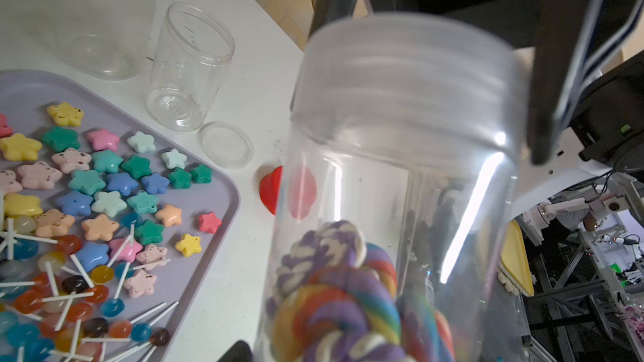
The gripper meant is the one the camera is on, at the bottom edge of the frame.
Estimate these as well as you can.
Query: Figure out whether the jar at column 103, row 13 lies left or right of the hand.
Result: Left
Query: How far to go forward till I'm level with the jar at column 103, row 13? A rough figure will do.
Result: 236 millimeters
